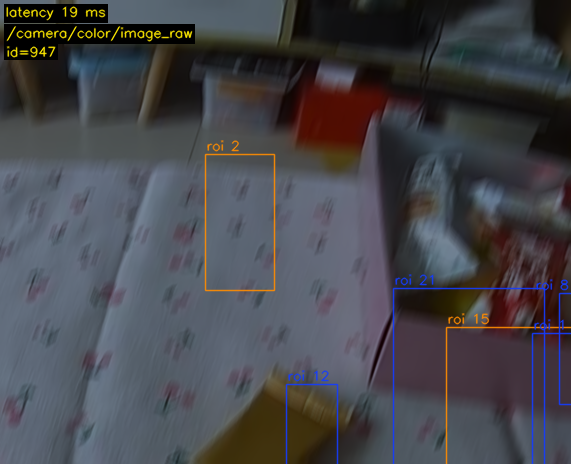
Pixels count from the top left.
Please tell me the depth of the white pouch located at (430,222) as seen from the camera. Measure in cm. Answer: 31.7
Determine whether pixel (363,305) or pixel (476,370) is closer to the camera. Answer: pixel (476,370)
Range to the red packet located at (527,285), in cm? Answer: 28.0
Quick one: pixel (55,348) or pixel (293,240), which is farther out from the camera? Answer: pixel (293,240)
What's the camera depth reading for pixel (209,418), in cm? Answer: 25.2
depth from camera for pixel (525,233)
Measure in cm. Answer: 33.0
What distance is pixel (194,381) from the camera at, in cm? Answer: 26.8
